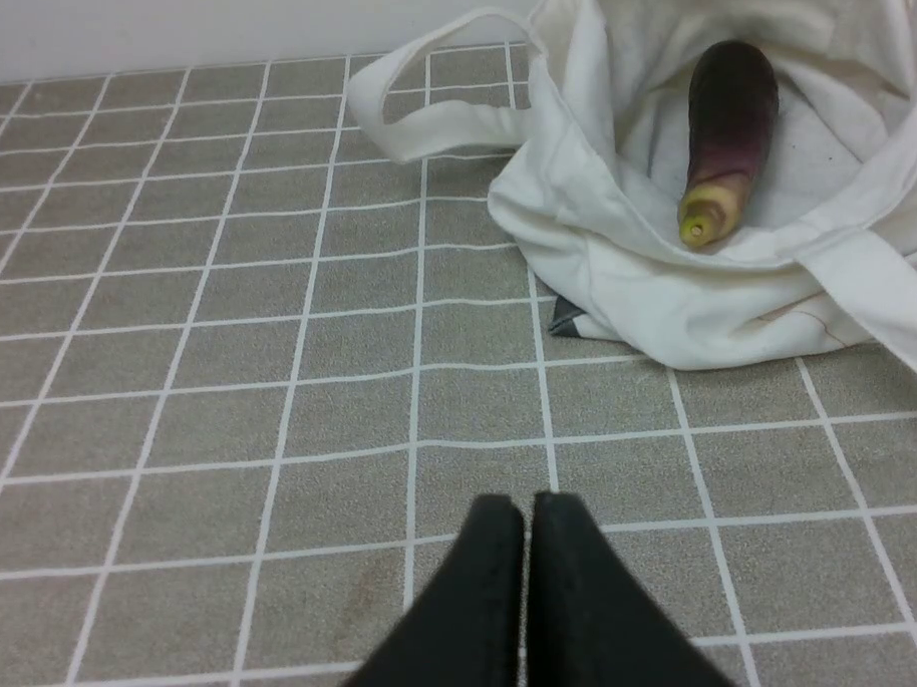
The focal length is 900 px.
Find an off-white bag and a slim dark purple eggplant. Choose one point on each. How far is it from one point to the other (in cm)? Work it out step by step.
Off-white bag: pixel (848, 267), depth ~ 27.9 cm
Slim dark purple eggplant: pixel (731, 83), depth ~ 40.0 cm
Offset in the image plane ~ 9.0 cm
Depth offset = 40.0 - 27.9 = 12.1 cm
Straight-line distance = sqrt(offset in the image plane**2 + depth offset**2) = sqrt(9.0**2 + 12.1**2) = 15.1 cm
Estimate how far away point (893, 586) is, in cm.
26.2
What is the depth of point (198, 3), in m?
0.510
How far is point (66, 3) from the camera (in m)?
0.503
